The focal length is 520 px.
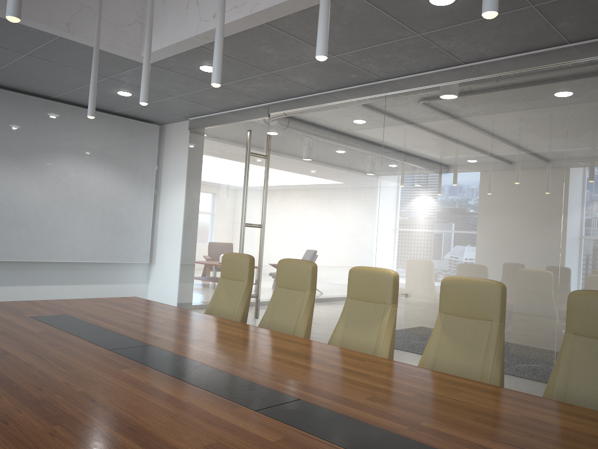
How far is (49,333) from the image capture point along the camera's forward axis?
320cm

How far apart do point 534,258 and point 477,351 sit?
1950mm

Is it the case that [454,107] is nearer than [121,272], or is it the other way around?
[454,107]

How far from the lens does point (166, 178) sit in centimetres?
931

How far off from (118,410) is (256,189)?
18.8 ft

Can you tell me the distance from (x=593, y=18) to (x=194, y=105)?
17.8 ft

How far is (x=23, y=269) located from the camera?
7926 mm

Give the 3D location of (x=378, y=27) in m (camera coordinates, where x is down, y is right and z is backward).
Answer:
(-1.75, 0.70, -4.61)

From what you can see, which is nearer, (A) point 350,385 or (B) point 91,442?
(B) point 91,442

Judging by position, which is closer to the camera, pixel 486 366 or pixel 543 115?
pixel 486 366

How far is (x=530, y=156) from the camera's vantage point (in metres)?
4.89

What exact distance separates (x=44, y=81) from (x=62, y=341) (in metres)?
5.31

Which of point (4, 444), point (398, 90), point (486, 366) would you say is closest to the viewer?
point (4, 444)

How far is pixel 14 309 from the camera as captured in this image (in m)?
3.97

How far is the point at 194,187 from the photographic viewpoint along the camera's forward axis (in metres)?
8.63

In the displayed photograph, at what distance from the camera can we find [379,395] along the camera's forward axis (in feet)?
7.72

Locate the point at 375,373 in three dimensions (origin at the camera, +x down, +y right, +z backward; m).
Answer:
(0.79, 0.41, -2.76)

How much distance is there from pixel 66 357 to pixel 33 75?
5.47 meters

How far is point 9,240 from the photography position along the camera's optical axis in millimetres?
7588

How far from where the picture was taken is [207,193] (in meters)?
8.37

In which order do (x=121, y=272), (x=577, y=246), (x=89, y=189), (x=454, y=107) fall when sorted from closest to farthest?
1. (x=577, y=246)
2. (x=454, y=107)
3. (x=89, y=189)
4. (x=121, y=272)

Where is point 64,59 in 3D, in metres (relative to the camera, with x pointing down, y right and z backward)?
(-1.94, -2.77, -6.11)

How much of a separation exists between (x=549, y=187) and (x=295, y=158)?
333 cm
